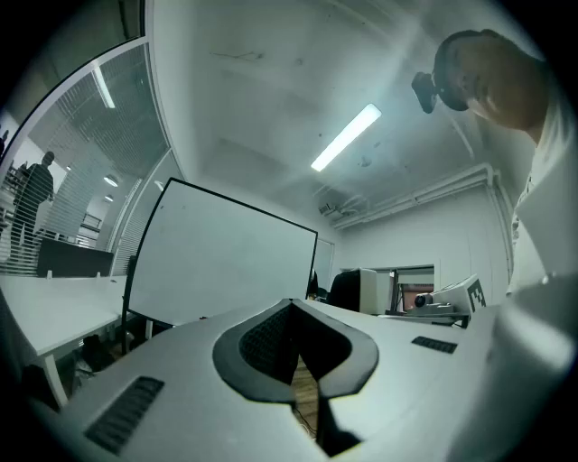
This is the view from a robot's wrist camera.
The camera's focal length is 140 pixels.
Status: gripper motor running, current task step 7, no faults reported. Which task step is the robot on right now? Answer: Step 7
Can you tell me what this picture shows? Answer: A fisheye view of an office with a dark gripper over a pale surface, a whiteboard behind it, a person leaning in on the right and another figure beyond the glass on the left.
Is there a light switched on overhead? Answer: Yes, it's lit.
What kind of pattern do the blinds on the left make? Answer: Thin horizontal stripes
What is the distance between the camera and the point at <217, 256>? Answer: I'd estimate 77 cm.
